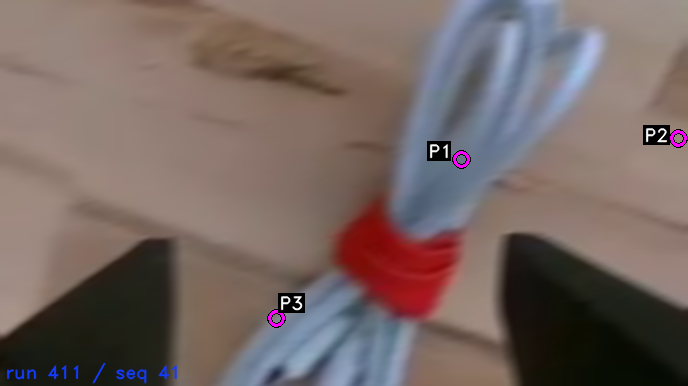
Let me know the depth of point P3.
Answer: around 188 mm
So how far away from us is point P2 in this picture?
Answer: around 171 mm
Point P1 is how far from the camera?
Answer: around 163 mm
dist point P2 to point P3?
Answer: around 89 mm
